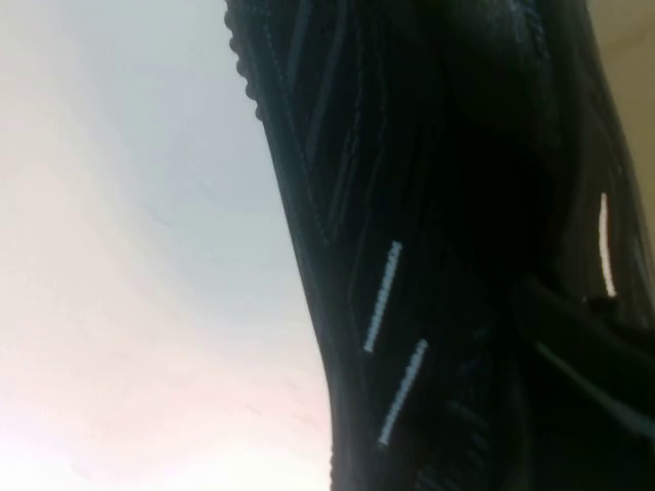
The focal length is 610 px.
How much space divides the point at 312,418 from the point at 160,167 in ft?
0.527

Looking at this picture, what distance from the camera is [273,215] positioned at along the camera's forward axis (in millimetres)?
338

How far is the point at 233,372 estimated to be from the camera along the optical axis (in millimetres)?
336

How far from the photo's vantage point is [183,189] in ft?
1.089

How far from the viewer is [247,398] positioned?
1.105 ft

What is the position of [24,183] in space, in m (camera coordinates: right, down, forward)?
(-0.153, -0.036, 0.322)

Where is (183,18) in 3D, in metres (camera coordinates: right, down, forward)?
(-0.072, -0.126, 0.333)

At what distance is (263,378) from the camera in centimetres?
33.8

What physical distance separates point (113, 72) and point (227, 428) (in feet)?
0.656

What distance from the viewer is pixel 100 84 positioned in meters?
0.327

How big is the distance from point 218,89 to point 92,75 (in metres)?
0.065

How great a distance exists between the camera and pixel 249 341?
0.337m

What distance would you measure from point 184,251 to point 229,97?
0.087m

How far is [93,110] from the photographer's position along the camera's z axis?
0.326 m

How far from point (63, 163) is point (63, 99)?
0.033 m

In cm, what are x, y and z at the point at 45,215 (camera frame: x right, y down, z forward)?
(-14.2, -1.9, 32.3)

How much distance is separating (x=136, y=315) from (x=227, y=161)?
0.315 feet

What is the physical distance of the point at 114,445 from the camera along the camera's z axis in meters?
0.327
